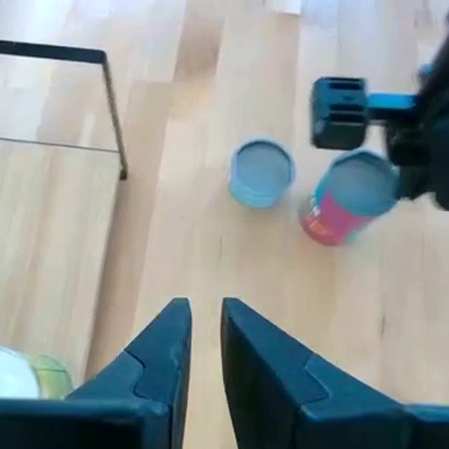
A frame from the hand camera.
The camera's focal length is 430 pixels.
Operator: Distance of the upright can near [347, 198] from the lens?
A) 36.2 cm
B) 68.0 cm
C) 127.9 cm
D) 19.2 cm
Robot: A
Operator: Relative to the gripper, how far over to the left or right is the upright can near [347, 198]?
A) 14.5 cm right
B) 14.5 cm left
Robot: A
